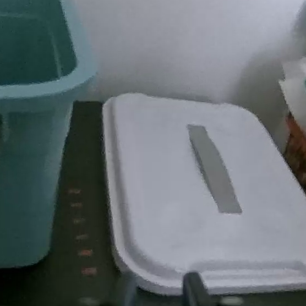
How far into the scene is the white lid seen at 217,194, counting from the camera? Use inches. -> 14.0 in
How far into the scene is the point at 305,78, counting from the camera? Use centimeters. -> 46.4 cm
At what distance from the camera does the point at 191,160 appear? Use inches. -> 15.4 in
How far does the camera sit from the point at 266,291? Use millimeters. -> 301 mm
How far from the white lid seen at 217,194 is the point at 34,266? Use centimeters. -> 17.0 cm
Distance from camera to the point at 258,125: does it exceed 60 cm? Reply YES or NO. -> NO
